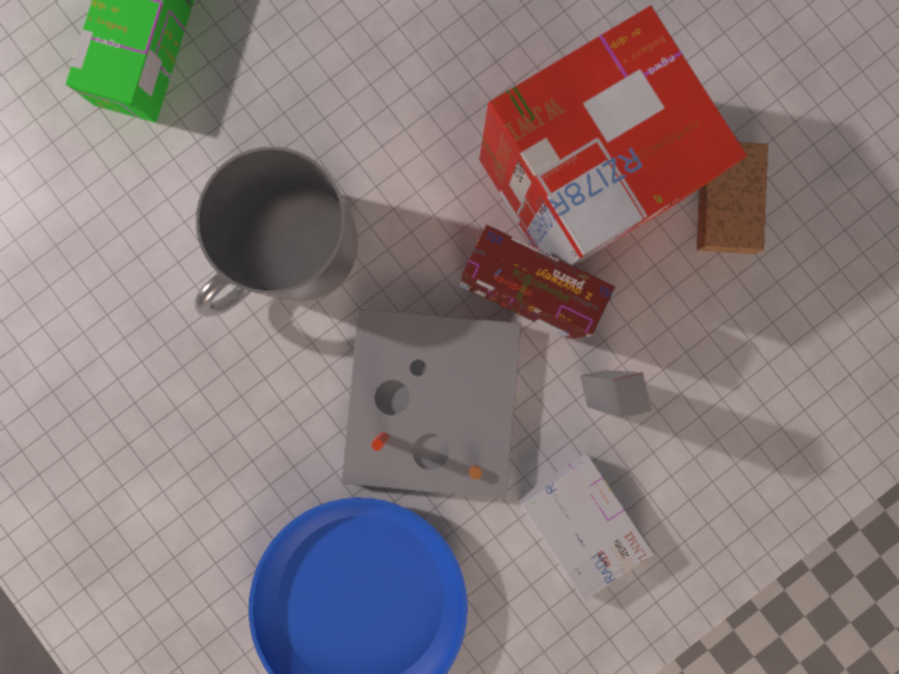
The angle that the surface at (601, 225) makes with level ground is 0 deg.
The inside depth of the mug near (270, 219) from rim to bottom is 6.5 cm.
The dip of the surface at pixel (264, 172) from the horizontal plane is 88 deg.
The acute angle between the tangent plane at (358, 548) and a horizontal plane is 0 deg.
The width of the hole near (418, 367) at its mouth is 1.2 cm.
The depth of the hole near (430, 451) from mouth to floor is 0.4 cm.
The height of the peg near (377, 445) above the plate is 3.7 cm.
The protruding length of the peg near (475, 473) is 0.8 cm.
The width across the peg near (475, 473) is 0.8 cm.
